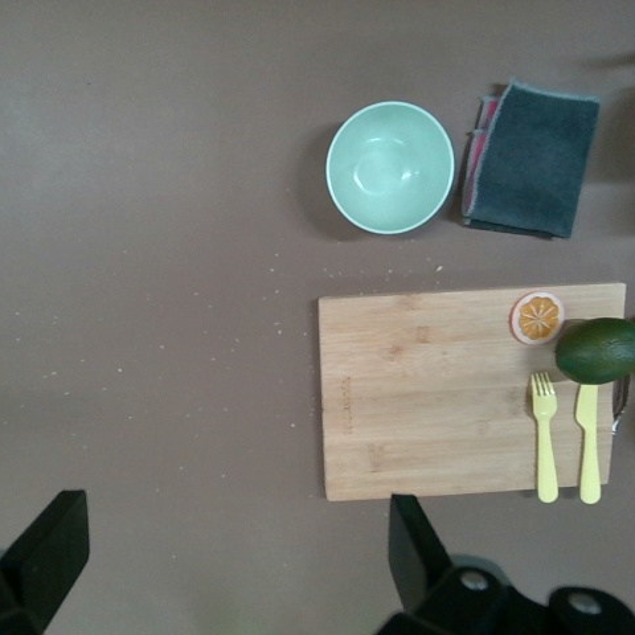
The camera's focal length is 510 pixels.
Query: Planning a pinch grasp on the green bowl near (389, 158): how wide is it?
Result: 4.6 inches
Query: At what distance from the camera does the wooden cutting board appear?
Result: 21.9 inches
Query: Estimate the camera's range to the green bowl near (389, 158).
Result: 20.0 inches
